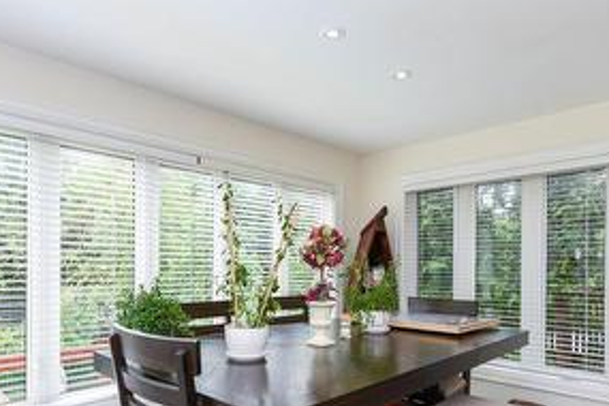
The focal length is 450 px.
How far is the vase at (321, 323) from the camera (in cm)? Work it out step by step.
Opposite edges: (322, 300), (321, 347)
True span ≈ 20.4 cm
Span in the image = sqrt((322 - 321)^2 + (347 - 300)^2) = 47 px
Distance from the camera = focal length * true span / span in the image = 450 * 20.4 / 47 = 195.3 cm
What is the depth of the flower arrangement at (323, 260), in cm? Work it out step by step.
Opposite edges: (330, 225), (308, 303)
True span ≈ 34.0 cm
Span in the image = sqrt((330 - 308)^2 + (303 - 225)^2) = 81 px
Distance from the camera = focal length * true span / span in the image = 450 * 34.0 / 81 = 188.9 cm
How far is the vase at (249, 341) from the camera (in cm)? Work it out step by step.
Opposite edges: (224, 338), (268, 338)
True span ≈ 15.7 cm
Span in the image = 268 - 224 = 44 px
Distance from the camera = focal length * true span / span in the image = 450 * 15.7 / 44 = 160.6 cm
